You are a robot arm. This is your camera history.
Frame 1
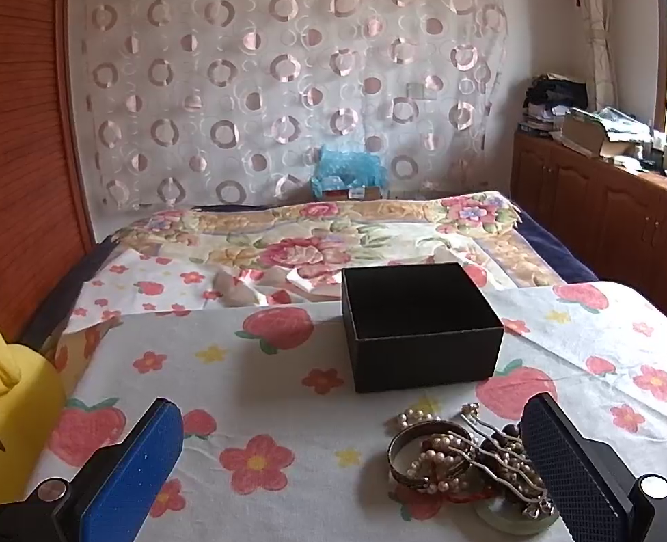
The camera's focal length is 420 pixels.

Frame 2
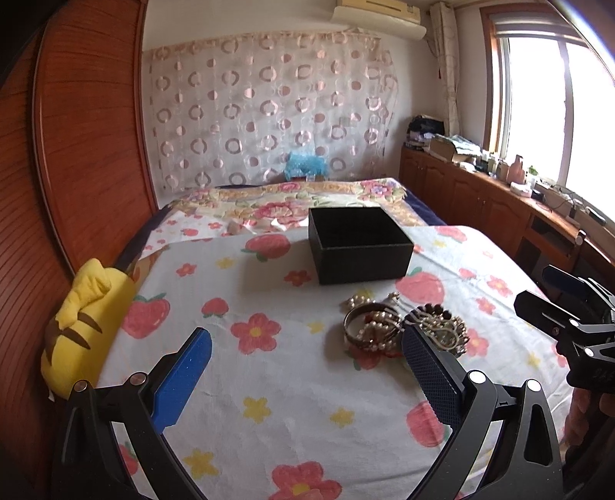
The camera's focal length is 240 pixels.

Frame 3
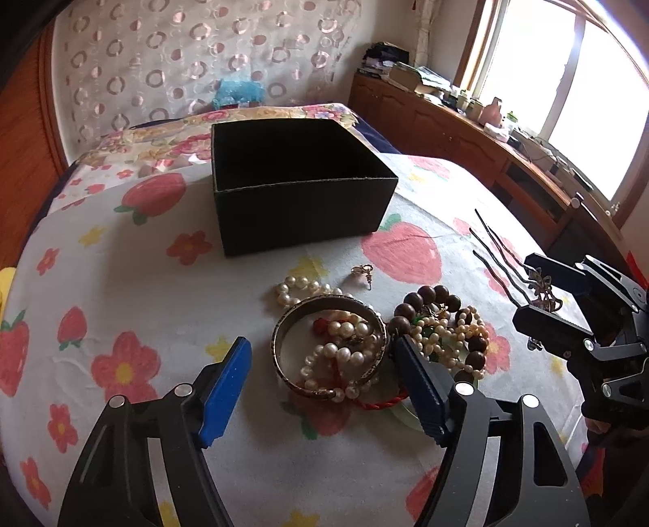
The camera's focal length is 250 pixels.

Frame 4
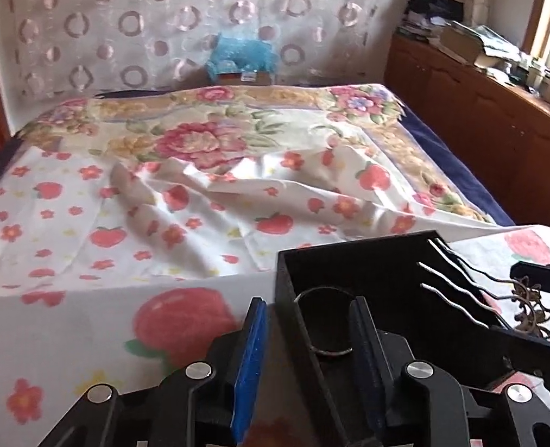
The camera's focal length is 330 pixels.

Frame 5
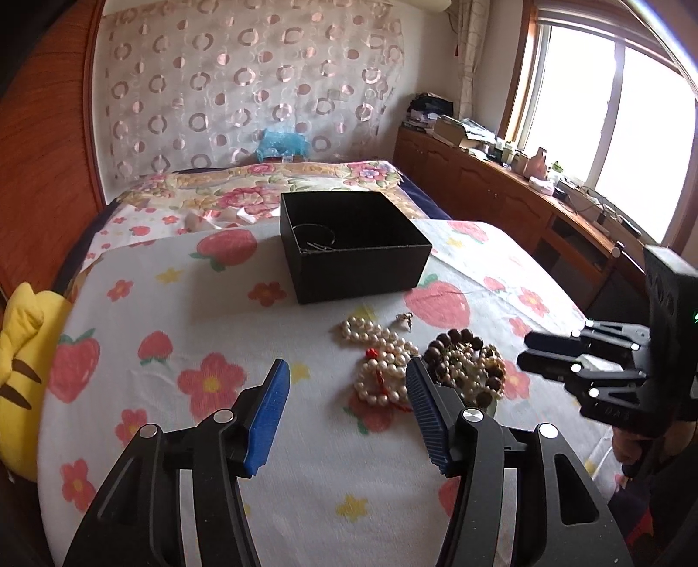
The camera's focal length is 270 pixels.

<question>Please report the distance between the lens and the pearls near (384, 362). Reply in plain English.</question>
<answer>Measured from the camera, the pearls near (384, 362) are 7.2 inches away.</answer>
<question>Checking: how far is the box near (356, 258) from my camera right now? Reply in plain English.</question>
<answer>The box near (356, 258) sits 8.7 inches from the camera.</answer>
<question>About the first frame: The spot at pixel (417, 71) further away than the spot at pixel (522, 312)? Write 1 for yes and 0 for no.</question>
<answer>1</answer>
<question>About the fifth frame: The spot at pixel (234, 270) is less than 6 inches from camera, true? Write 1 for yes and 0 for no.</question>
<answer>0</answer>
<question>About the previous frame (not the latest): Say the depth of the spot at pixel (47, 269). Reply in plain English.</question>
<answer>The distance from the camera to the spot at pixel (47, 269) is 18.7 inches.</answer>
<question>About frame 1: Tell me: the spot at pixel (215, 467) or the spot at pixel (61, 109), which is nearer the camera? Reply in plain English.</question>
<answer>Looking at the spot at pixel (215, 467) and the spot at pixel (61, 109), what sits nearer the lens is the spot at pixel (215, 467).</answer>
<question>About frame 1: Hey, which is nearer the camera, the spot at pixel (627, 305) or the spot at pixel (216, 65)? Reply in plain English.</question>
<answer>Comparing the spot at pixel (627, 305) and the spot at pixel (216, 65), the smaller distance from the camera belongs to the spot at pixel (627, 305).</answer>
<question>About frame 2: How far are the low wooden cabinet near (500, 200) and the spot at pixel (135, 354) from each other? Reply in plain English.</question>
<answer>The real-world distance between the low wooden cabinet near (500, 200) and the spot at pixel (135, 354) is approximately 66.5 inches.</answer>
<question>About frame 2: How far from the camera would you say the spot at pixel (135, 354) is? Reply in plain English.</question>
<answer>The scene depth at the spot at pixel (135, 354) is 8.0 inches.</answer>
